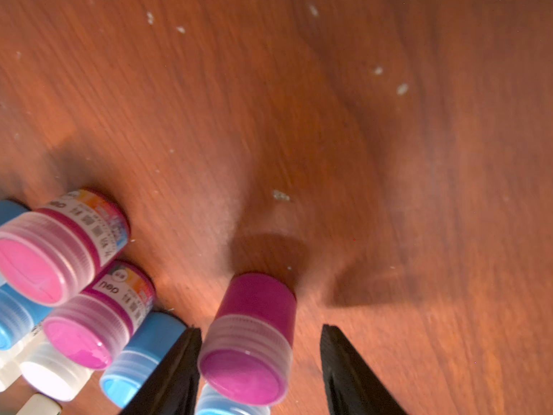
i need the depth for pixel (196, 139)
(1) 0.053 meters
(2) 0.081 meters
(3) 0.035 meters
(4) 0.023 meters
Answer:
2
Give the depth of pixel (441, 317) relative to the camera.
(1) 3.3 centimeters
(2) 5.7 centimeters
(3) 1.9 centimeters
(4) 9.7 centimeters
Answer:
4
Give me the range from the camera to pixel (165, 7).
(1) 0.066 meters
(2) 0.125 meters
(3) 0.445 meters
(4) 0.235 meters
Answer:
1
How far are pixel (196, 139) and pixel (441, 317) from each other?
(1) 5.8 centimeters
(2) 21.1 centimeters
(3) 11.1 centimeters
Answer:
3
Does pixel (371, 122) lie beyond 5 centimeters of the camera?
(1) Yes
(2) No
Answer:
1
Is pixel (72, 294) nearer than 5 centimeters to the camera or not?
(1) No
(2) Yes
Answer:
1
